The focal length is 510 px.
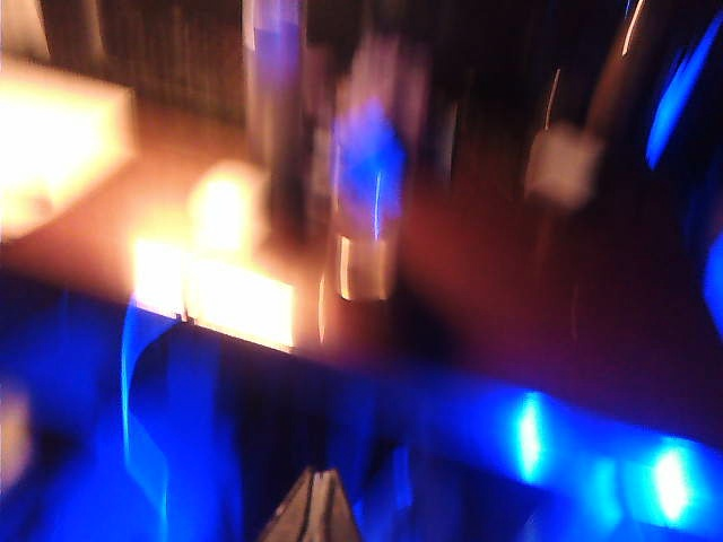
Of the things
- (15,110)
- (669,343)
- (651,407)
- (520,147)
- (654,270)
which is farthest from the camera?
(520,147)

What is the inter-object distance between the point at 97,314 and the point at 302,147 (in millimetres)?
325

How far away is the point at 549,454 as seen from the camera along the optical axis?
1.438 ft

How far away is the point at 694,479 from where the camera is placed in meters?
0.413

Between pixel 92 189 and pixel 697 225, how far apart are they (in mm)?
827

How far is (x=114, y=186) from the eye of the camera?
570mm

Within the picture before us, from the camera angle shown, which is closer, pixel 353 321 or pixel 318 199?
pixel 353 321

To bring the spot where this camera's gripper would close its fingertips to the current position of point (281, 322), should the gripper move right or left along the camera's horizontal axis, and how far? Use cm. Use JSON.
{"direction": "left", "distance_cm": 6.9}

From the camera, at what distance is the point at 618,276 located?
0.571m

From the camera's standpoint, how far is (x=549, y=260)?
57.7 cm

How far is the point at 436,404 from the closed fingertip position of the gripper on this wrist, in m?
0.360

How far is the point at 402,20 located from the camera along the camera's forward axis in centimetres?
93.2

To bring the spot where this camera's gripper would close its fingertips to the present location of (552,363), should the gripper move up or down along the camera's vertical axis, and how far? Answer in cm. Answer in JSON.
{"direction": "down", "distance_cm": 4.3}

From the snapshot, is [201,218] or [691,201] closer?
[201,218]

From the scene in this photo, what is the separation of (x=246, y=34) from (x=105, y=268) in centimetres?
27.7

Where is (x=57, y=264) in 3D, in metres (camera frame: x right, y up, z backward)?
(-0.291, 0.007, -0.477)

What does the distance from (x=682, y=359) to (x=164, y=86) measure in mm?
754

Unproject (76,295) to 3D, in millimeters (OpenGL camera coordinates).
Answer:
(-278, -22, -487)

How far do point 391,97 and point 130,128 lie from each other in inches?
13.50

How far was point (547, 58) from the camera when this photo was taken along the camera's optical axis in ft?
2.805

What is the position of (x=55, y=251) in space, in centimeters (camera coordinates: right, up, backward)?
(-29.3, 2.0, -47.9)

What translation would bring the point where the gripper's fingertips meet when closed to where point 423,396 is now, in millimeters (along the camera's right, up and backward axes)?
(54, -69, -345)

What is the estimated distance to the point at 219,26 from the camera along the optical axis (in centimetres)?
90.8

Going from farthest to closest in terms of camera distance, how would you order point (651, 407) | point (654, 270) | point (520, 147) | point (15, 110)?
1. point (520, 147)
2. point (15, 110)
3. point (654, 270)
4. point (651, 407)

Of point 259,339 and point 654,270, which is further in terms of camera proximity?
point 654,270

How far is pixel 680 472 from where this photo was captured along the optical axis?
413 millimetres

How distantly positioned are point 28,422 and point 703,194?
0.921 metres
